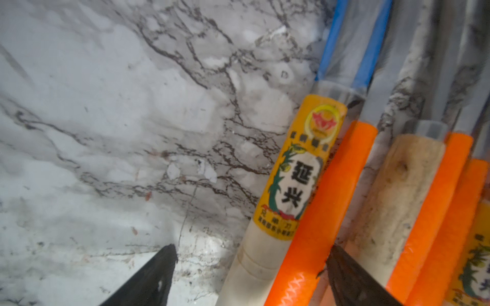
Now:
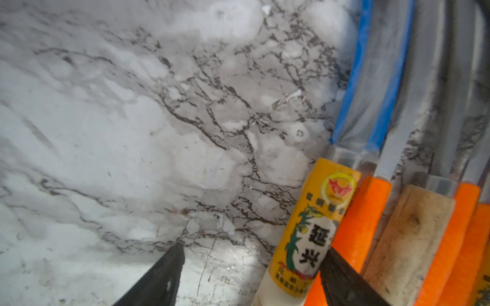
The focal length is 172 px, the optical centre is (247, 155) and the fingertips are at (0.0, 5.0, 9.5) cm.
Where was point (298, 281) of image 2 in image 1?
[281, 221]
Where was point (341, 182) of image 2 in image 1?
[325, 114]
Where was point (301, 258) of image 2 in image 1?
[284, 198]
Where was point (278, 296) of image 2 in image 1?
[261, 239]
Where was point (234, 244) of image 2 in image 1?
[216, 193]
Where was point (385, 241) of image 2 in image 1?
[372, 194]
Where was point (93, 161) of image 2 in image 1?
[69, 95]
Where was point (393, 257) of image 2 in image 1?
[380, 207]
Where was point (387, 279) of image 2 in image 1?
[373, 230]
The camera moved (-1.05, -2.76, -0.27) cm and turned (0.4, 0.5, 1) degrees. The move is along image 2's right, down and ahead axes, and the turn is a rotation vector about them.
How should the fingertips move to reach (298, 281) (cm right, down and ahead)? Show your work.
Same point in image 1: (281, 221)
Lens distortion: small
Corrected for the turn = (281, 221) rotated by (-0.4, -0.5, -1) degrees = (281, 222)
Disparity in y = 222 - 281 = -59 px
Pixels from centre = 222 - 155 = 67 px
Depth = (focal length * move down - pixels from centre * move ahead) / disparity = (172 * (-2.76) - 67 * (-0.27)) / (-59) = (-474.72 - (-18.09)) / (-59) = -456.63 / (-59) = 7.7 cm
Right of the camera: about 2.3 cm
Down from the camera: about 5.3 cm
From the fingertips = (right, down, depth) - fingertips = (2.3, 5.3, 7.7) - (0.0, 5.0, 9.5) = (2.3, 0.3, -1.8) cm
Between the fingers? maybe
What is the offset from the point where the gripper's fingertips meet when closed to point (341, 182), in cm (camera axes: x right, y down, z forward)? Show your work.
Same point in image 1: (325, 114)
Lens distortion: small
Corrected for the turn = (325, 114) rotated by (-0.4, -0.5, -1) degrees = (322, 114)
Disparity in y = 114 - 182 = -68 px
Pixels from centre = 114 - 155 = -41 px
Depth = (focal length * move down - pixels from centre * move ahead) / disparity = (172 * (-2.76) - (-41) * (-0.27)) / (-68) = (-474.72 - 11.07) / (-68) = -485.79 / (-68) = 7.1 cm
Right of the camera = (x - centre x) * depth / focal length = (341 - 247) * 7.1 / 172 = 3.9 cm
Down from the camera = (y - centre y) * depth / focal length = (182 - 155) * 7.1 / 172 = 1.1 cm
From the fingertips = (right, down, depth) - fingertips = (3.9, 1.1, 7.1) - (0.0, 5.0, 9.5) = (3.9, -3.9, -2.4) cm
Between the fingers? no
